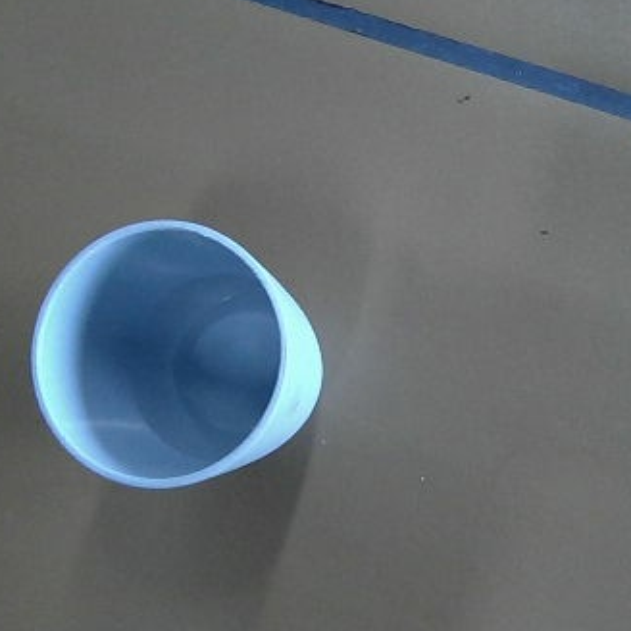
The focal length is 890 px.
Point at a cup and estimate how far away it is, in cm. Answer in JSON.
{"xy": [176, 358], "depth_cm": 35.1}
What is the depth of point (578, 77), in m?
0.363
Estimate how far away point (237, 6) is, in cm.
37.6
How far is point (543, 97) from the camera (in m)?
0.364
